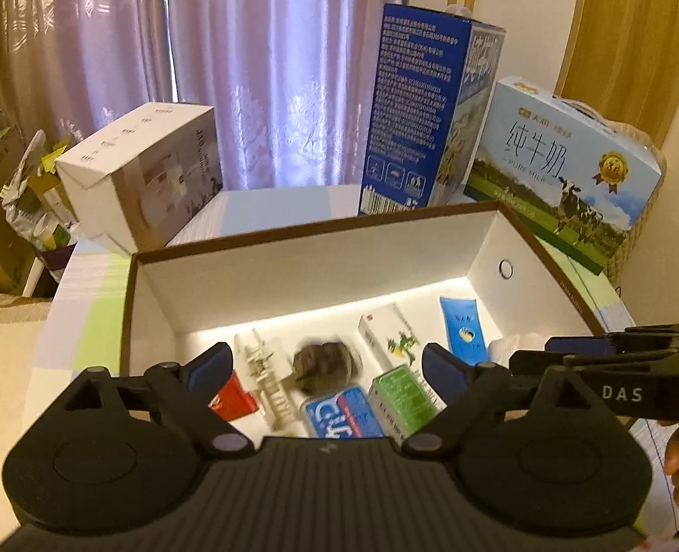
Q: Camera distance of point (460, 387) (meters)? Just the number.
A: 0.105
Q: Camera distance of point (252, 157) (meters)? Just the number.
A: 1.305
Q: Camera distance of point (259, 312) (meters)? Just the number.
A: 0.314
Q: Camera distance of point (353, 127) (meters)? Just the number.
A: 1.294
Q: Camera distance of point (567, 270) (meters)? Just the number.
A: 0.423
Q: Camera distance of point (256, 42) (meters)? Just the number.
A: 0.959
